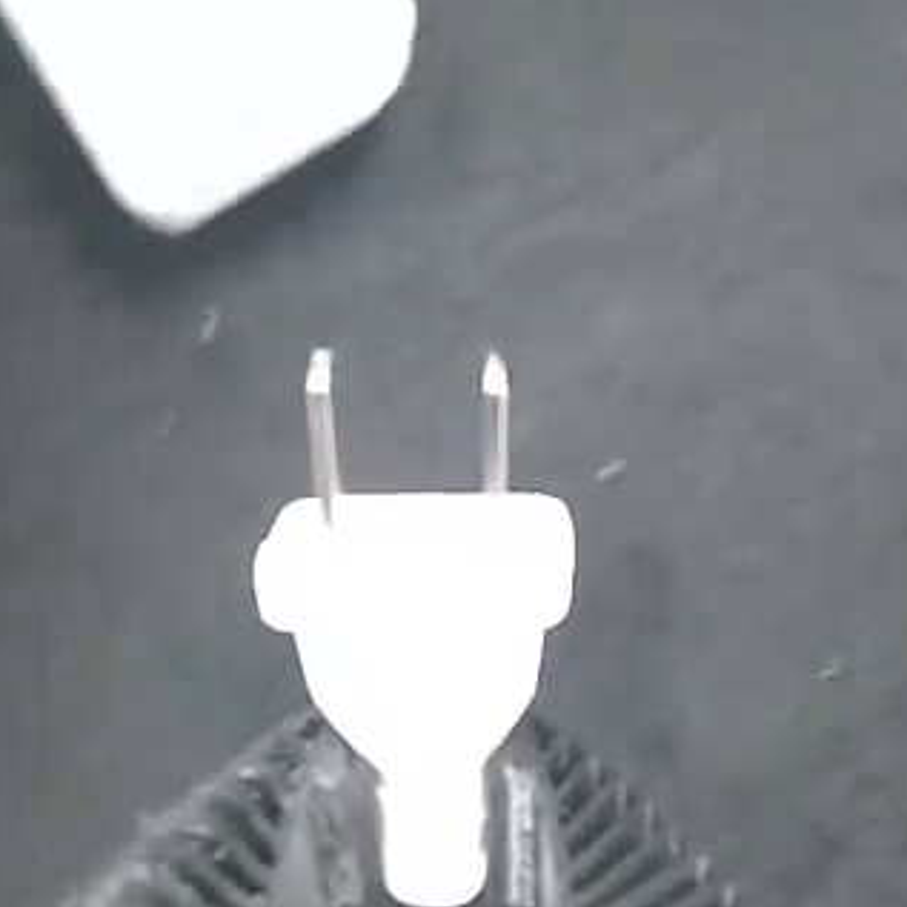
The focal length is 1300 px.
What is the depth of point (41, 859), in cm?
15.5
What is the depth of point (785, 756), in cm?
16.5
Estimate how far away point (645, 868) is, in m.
0.103
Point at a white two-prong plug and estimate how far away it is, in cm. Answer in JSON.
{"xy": [416, 602], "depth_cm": 10.9}
